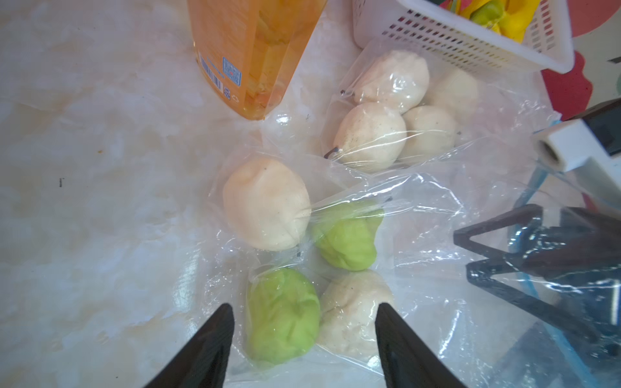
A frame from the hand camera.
Would a 2 cm advance of the TCP along its approach vector fall short of the green pear seen at column 284, row 315? Reply YES or NO.
YES.
Estimate the distance between the fingertips and the pale pear seen at column 352, row 308.
~11.4 cm.
What horizontal-and-vertical displacement aligns the gripper with the green pear seen at column 284, row 315?
Left 1.7 cm and down 7.1 cm.
